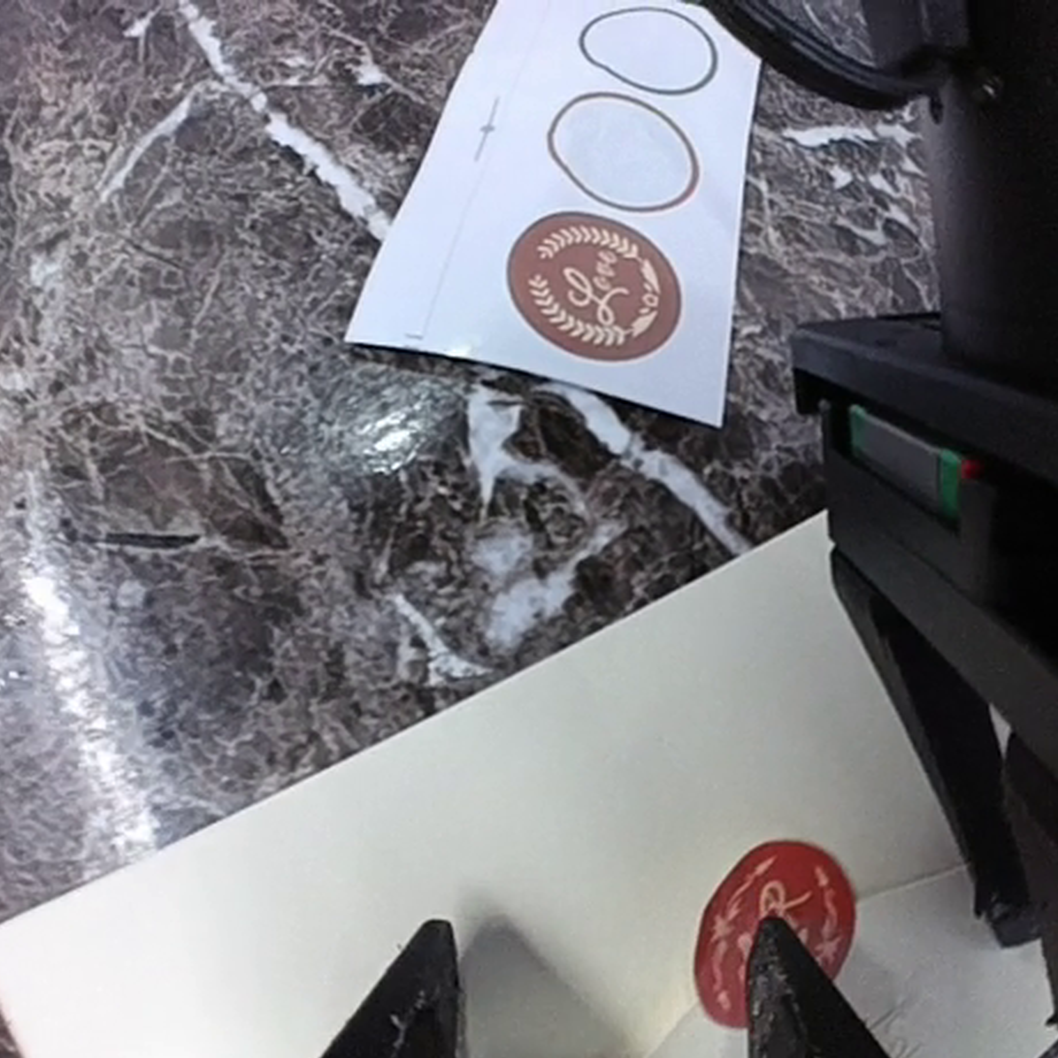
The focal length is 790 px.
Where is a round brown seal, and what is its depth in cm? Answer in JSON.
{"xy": [592, 286], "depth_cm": 13.7}
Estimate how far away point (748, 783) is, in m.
0.115
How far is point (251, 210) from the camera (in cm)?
13.3
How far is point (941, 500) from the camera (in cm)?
6.8
